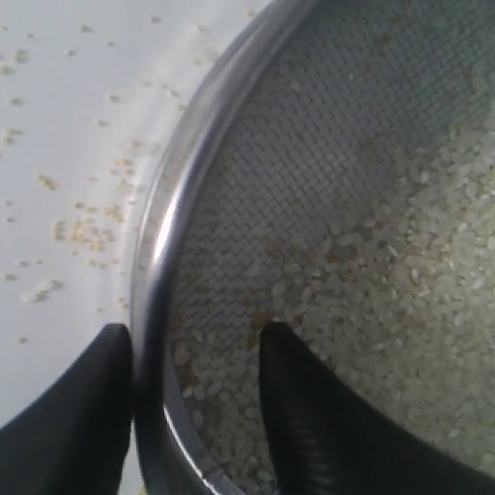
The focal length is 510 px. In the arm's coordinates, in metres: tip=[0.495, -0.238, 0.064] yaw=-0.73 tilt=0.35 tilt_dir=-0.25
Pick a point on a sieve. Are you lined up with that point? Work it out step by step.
Sieve: pixel (289, 139)
Where the gripper would land: (171, 326)
Offset right in the image ≈ 0.034 m
Offset up in the image ≈ 0.051 m
Image right, in the arm's axes = (cos(yaw), sin(yaw)) = (cos(-0.73), sin(-0.73)) = (0.745, -0.667)
Image up, in the arm's axes = (-sin(yaw), cos(yaw)) = (0.667, 0.745)
Move = offset right × image right + offset up × image up = 0.034 × (0.745, -0.667) + 0.051 × (0.667, 0.745) = (0.059, 0.015) m
Target = tip + move = (0.495, -0.238) + (0.059, 0.015) = (0.554, -0.223) m
Length of the move = √(0.059² + 0.015²) = 0.061 m
Lined up (within 0.02 m)? 0.061 ≥ 0.02, so no
